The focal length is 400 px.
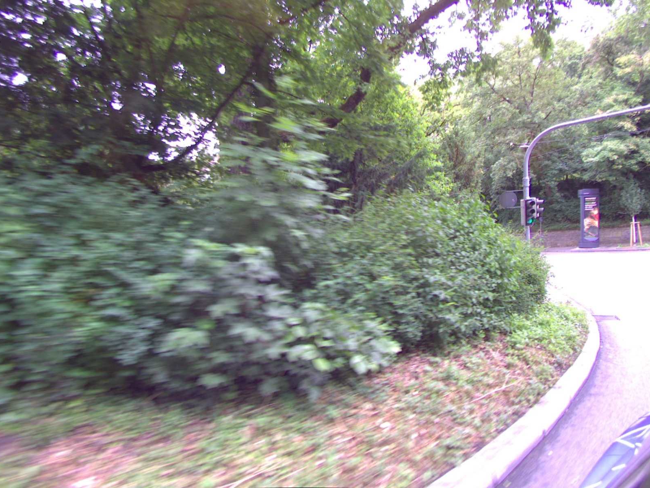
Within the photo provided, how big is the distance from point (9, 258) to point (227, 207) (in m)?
1.51

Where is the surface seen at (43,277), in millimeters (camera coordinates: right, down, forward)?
(-1819, 208, 2518)

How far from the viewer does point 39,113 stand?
4492 mm

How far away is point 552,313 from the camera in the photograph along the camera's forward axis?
24.2ft

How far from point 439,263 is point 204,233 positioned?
281 centimetres

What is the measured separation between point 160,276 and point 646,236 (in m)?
43.4

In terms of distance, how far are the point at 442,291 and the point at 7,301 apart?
13.4 feet

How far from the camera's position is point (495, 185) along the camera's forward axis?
3984 centimetres

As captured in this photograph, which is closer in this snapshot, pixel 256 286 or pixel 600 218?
pixel 256 286

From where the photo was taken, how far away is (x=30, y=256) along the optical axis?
2.69m

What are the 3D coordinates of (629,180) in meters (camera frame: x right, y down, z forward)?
(25.06, -5.06, 34.47)

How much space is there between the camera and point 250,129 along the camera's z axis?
3.18 m

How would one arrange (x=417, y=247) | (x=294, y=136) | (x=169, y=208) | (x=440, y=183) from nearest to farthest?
(x=294, y=136) → (x=169, y=208) → (x=417, y=247) → (x=440, y=183)

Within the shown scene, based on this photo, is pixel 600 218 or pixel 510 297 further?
pixel 600 218

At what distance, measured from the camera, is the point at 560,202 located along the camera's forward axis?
39875 millimetres

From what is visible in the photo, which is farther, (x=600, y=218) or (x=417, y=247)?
(x=600, y=218)

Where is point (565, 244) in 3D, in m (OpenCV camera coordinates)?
(22.32, 0.05, 38.63)

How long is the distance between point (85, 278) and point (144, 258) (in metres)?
0.42

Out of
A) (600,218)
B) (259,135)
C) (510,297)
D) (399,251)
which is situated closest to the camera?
(259,135)

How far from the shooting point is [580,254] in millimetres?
30869

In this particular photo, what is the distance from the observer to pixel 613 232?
37.0 meters

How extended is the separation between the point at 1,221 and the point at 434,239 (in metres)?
4.58

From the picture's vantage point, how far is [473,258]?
20.0 feet
